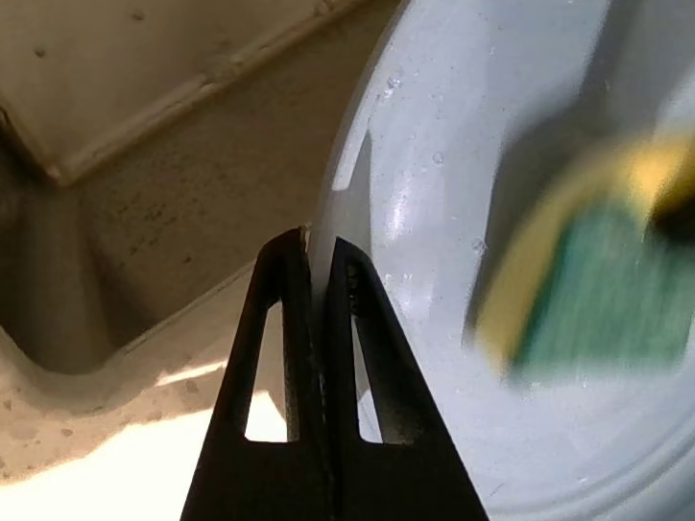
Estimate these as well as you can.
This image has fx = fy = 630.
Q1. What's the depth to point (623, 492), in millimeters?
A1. 198 mm

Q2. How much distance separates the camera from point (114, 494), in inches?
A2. 5.8 in

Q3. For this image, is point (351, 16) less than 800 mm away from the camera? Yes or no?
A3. yes

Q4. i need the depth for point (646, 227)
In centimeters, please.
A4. 16.4 cm

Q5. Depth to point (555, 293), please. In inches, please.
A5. 6.4 in

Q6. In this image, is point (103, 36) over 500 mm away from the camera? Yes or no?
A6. no

